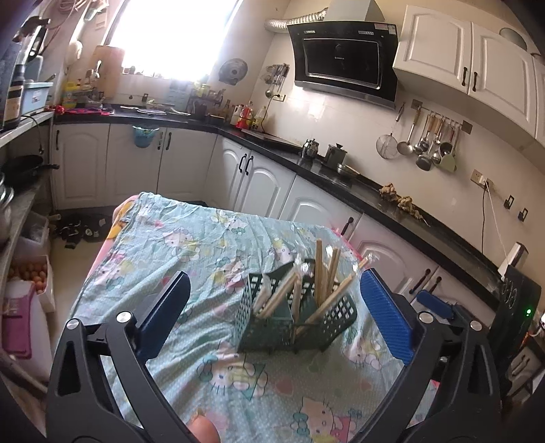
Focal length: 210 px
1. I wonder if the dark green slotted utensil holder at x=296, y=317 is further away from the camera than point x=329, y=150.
no
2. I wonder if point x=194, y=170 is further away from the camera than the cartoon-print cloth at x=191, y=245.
yes
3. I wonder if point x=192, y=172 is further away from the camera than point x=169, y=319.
yes
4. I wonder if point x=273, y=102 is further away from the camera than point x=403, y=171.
yes
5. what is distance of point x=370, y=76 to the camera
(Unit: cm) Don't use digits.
one hundred two centimetres
